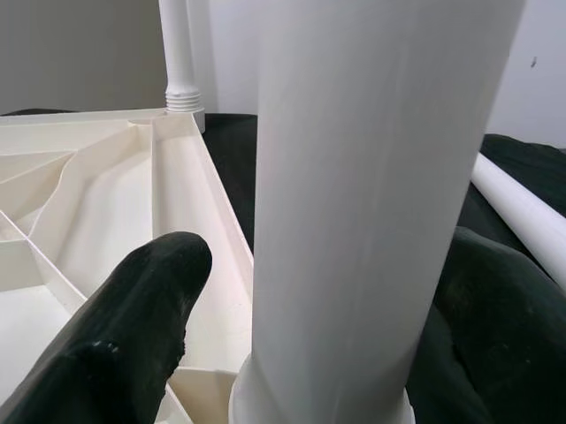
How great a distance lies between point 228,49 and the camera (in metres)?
0.547

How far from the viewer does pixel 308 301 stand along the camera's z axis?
63mm

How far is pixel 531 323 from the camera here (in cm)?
6.0

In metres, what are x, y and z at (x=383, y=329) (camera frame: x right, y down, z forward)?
(0.018, 0.023, 0.065)

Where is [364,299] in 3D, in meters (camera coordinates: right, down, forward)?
(0.014, 0.016, 0.061)

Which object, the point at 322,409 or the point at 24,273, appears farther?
the point at 24,273

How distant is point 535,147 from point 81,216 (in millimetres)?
581

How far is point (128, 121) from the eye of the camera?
450 mm

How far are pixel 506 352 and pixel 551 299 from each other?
1.2cm

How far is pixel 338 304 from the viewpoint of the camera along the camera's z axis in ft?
0.201

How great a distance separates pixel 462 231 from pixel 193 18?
0.574 meters

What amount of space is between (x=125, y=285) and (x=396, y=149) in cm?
5.5

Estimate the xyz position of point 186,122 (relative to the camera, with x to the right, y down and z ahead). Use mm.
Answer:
(-145, -125, 526)

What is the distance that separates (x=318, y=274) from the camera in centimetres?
6.0

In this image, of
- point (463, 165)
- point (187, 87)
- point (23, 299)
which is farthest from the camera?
point (187, 87)

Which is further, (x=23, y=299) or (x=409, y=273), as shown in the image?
(x=23, y=299)

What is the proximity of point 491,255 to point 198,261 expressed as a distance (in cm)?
6.5

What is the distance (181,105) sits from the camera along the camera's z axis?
21.14 inches

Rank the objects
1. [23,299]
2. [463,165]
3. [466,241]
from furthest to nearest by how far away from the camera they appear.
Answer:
[23,299] > [466,241] > [463,165]

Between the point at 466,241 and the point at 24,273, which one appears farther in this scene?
the point at 24,273

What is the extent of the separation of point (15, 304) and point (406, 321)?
23.9 cm

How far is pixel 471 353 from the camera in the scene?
0.229 feet

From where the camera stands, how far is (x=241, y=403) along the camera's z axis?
3.35 inches
